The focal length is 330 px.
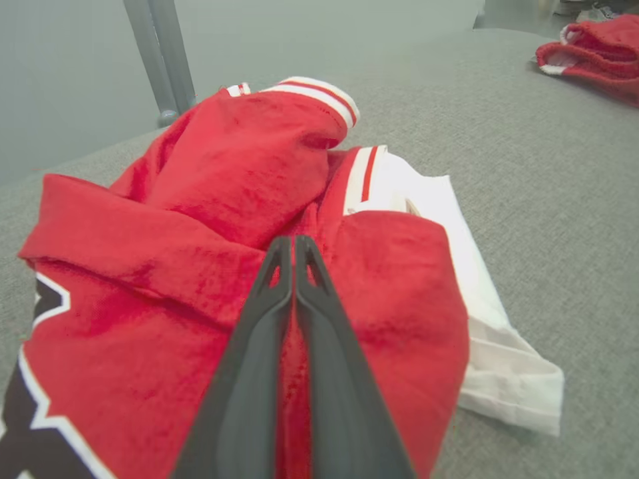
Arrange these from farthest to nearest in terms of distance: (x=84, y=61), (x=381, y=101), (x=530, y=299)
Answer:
(x=84, y=61) > (x=381, y=101) > (x=530, y=299)

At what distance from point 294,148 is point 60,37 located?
45.1 centimetres

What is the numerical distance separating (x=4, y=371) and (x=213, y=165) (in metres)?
0.123

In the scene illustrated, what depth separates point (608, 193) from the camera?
0.217 m

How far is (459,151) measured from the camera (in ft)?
0.776

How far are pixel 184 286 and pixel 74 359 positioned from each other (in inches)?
1.57

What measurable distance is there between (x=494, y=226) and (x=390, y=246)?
0.320 ft

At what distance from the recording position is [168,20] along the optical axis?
0.458 meters

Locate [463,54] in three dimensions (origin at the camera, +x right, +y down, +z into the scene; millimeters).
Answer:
(175, -226, 405)

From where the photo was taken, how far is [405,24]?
819mm

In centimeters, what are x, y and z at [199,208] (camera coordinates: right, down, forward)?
(-5.3, -1.4, 13.9)

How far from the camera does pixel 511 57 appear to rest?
1.310 ft

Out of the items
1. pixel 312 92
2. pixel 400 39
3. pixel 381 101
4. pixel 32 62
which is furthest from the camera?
pixel 400 39

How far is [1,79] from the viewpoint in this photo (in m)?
0.357

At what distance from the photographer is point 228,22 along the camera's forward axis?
52.2cm

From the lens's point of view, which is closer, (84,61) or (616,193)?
(616,193)

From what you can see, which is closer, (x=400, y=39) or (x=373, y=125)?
(x=373, y=125)

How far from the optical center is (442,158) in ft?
0.754

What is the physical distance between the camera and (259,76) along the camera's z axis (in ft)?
2.040

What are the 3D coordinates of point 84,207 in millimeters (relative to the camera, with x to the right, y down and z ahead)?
(-97, -13, 123)

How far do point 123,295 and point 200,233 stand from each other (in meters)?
0.037

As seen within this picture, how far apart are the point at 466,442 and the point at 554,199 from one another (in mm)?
157

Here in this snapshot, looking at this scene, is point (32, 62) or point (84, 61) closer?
point (32, 62)
